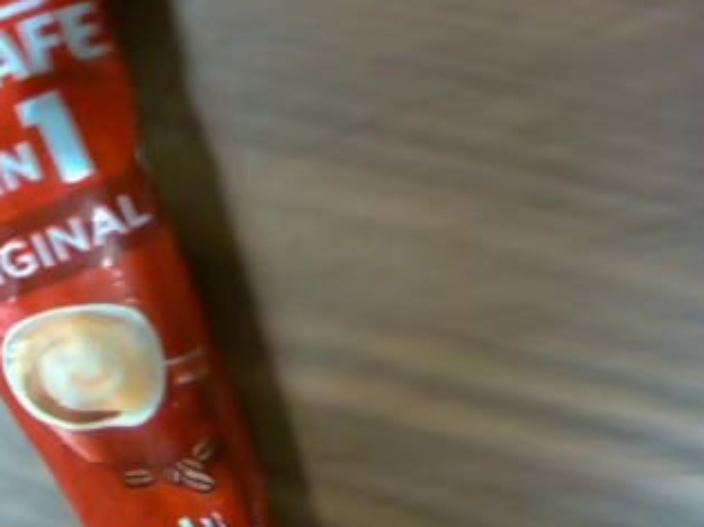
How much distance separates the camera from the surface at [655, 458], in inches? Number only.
3.5
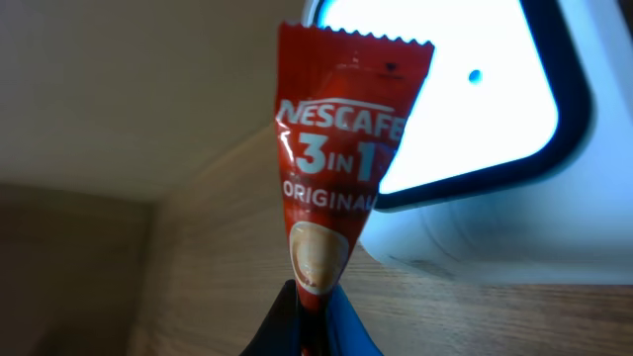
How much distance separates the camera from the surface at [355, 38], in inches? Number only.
2.6
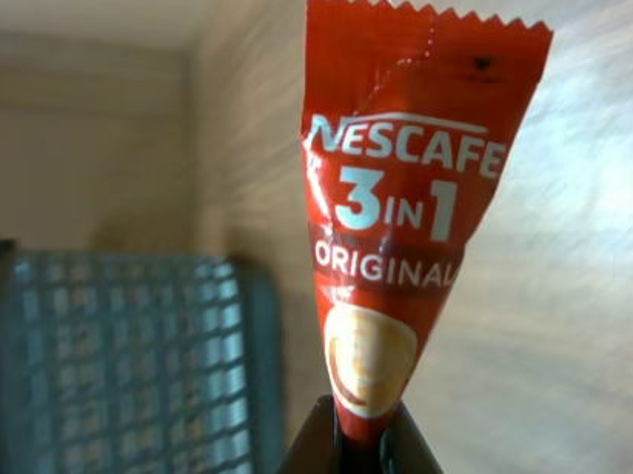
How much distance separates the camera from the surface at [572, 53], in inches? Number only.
8.4
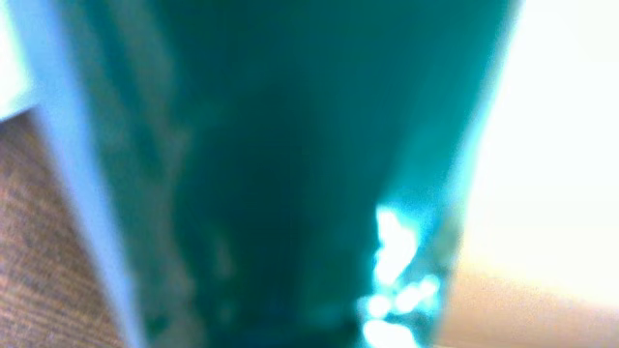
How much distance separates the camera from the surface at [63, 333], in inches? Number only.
5.1
